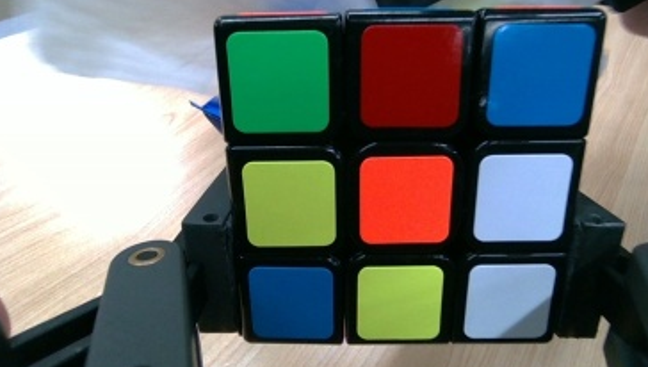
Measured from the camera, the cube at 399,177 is 6.8 centimeters away.
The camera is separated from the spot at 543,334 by 7.6 centimeters.
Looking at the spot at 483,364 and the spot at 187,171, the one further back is the spot at 187,171.
